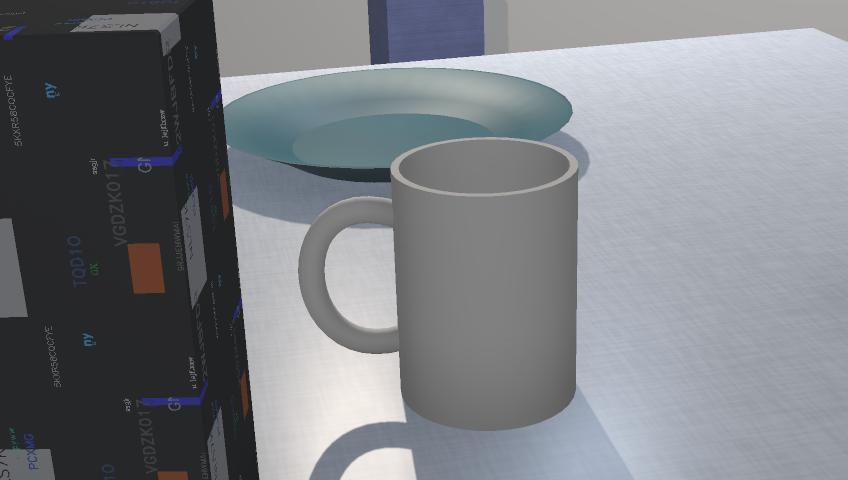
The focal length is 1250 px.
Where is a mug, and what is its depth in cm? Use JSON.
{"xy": [470, 280], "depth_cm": 43.9}
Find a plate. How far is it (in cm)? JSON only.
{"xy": [386, 117], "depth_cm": 83.7}
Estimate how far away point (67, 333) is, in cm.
33.4
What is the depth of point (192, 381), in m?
0.338
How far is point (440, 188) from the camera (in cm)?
49.1
